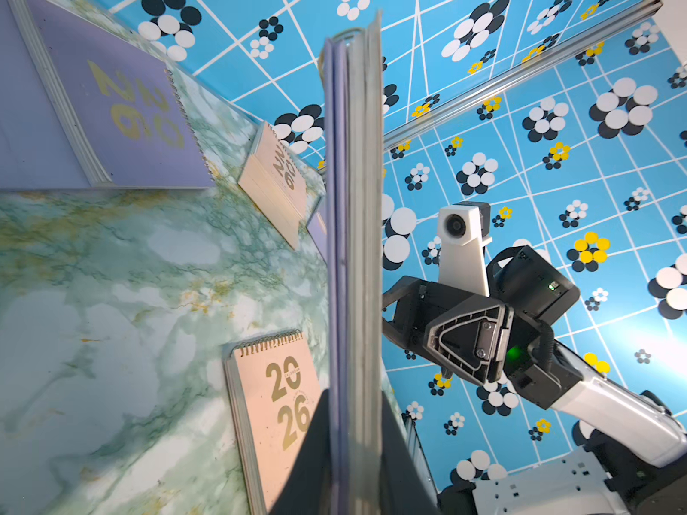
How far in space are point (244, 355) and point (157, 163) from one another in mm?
200

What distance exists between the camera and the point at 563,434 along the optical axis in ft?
2.415

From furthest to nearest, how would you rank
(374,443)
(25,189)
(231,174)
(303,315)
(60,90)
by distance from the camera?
(303,315) > (231,174) > (60,90) > (25,189) > (374,443)

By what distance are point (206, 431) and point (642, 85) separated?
1075mm

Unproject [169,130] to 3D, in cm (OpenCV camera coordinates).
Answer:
(-19.2, -13.3, 31.5)

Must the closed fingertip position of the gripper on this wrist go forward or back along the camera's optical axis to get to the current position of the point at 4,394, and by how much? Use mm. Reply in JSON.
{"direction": "forward", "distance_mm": 56}

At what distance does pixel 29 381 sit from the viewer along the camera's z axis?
16.4cm

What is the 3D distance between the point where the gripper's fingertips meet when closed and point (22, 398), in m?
0.184

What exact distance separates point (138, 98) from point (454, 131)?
2.545 feet

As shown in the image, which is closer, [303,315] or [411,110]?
[303,315]

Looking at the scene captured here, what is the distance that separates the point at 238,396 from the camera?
28.5 cm

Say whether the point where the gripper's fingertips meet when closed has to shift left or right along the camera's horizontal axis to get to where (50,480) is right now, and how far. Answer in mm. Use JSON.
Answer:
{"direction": "left", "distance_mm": 155}

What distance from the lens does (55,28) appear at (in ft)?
0.760

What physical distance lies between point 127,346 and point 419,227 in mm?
761

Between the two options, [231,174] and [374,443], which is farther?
[231,174]

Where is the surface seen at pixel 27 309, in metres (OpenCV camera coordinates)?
(-0.184, 0.028, 0.173)

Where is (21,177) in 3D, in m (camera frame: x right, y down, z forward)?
(-0.210, -0.049, 0.189)

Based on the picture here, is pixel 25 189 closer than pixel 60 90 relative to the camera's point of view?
Yes

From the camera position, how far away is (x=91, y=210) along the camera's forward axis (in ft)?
0.736

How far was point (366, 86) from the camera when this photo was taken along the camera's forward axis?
0.054m

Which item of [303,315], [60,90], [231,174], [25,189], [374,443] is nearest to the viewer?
[374,443]

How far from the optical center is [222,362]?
0.965 ft

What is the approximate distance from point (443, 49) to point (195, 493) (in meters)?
0.760

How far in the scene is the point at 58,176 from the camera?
20.8 centimetres

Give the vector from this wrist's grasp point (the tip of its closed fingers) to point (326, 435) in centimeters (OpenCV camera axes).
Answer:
(-0.6, -0.4, -2.3)

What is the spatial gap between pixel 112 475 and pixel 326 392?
0.610 ft

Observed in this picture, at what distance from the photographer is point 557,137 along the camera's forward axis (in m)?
0.729
